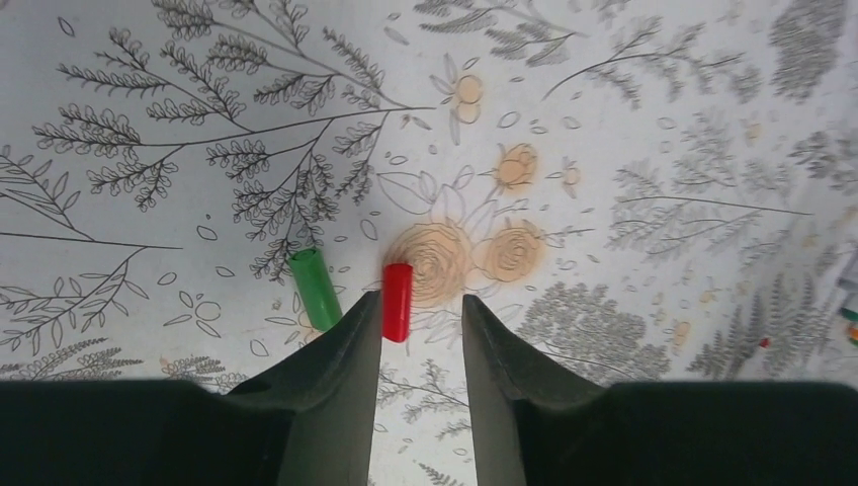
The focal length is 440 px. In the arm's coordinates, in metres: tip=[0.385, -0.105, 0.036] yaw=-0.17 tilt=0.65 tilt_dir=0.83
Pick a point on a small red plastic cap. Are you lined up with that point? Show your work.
Small red plastic cap: at (398, 272)
Going straight down, the gripper lands at: (400, 275)
Offset right in the picture: about 0.000 m
Offset up in the picture: about 0.001 m
Picture right, in the arm's axes = (cos(yaw), sin(yaw)) = (cos(-0.17), sin(-0.17)) = (0.986, -0.169)
Picture up, in the arm's axes = (-sin(yaw), cos(yaw)) = (0.169, 0.986)
Move = offset right * picture right + offset up * picture up = 0.000 * (0.986, -0.169) + 0.001 * (0.169, 0.986) = (0.000, 0.001) m
Target = tip + move = (0.385, -0.105) + (0.000, 0.001) = (0.385, -0.104) m
Length of the move = sqrt(0.000^2 + 0.001^2) = 0.001 m
Lined up (within 0.02 m)? 0.001 < 0.02, so yes
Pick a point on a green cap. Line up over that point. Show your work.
Green cap: at (317, 293)
Going straight down, the gripper lands at: (400, 275)
Offset right in the picture: about -0.032 m
Offset up in the picture: about 0.000 m
Picture right, in the arm's axes = (cos(yaw), sin(yaw)) = (cos(-0.17), sin(-0.17)) = (0.986, -0.169)
Picture up, in the arm's axes = (-sin(yaw), cos(yaw)) = (0.169, 0.986)
Move = offset right * picture right + offset up * picture up = -0.032 * (0.986, -0.169) + 0.000 * (0.169, 0.986) = (-0.032, 0.005) m
Target = tip + move = (0.385, -0.105) + (-0.032, 0.005) = (0.353, -0.100) m
Length of the move = sqrt((-0.032)^2 + 0.005^2) = 0.032 m
Lined up before the move (within 0.02 m)? 0.032 >= 0.02, so no
